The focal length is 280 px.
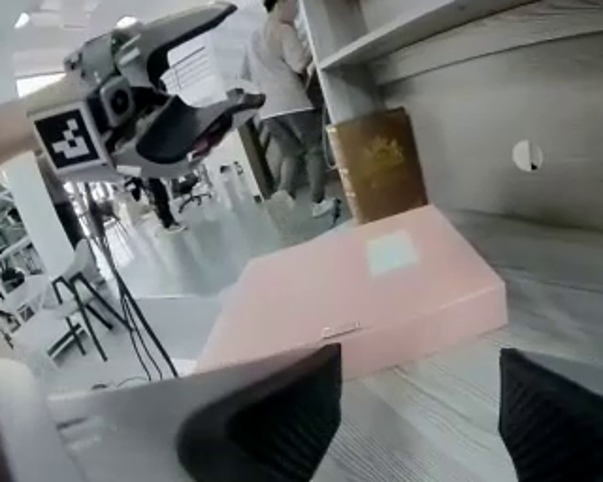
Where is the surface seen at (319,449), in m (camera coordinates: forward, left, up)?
(0.088, -0.001, -0.069)

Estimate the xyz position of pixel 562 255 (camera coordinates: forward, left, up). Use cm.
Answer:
(26.4, -32.9, -2.7)

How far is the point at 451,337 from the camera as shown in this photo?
0.250m

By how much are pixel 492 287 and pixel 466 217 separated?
11.62 inches

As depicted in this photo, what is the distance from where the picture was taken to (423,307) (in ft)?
0.801

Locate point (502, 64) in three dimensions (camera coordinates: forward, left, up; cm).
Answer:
(28.9, -26.6, 25.8)

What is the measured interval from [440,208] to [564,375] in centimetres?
56.2

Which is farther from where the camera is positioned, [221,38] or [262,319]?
[221,38]

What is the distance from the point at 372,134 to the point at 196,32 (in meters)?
0.369

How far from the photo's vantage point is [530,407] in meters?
0.058

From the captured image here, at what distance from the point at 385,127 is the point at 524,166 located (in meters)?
0.272

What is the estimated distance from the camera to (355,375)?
0.925ft

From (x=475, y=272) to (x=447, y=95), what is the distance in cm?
33.6

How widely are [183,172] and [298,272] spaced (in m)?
0.211

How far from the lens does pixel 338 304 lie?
31.0cm

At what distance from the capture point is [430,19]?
271 mm

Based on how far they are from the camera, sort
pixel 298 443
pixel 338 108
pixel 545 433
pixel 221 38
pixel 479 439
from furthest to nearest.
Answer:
pixel 221 38 > pixel 338 108 > pixel 479 439 > pixel 298 443 > pixel 545 433

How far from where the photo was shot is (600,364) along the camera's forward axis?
0.141 meters

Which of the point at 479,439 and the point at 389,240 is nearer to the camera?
the point at 479,439

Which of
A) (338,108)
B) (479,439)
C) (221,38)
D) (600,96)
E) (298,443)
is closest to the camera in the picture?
(298,443)

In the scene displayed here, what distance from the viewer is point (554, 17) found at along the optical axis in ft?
0.597

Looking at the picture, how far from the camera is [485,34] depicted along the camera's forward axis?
27.7cm
